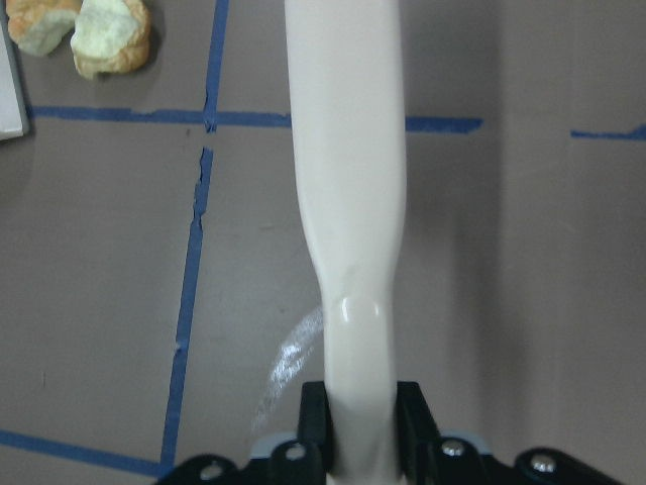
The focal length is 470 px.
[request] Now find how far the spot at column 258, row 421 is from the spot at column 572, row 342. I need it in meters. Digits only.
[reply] 0.194
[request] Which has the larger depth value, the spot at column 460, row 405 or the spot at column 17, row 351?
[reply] spot at column 17, row 351
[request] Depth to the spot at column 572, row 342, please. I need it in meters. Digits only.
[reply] 0.269
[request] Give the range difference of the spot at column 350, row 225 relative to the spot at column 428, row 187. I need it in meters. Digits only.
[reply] -0.135
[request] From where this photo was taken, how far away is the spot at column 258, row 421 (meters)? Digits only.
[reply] 0.297
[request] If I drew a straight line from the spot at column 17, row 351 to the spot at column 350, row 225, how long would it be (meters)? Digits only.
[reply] 0.299
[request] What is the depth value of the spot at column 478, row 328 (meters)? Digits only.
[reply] 0.279
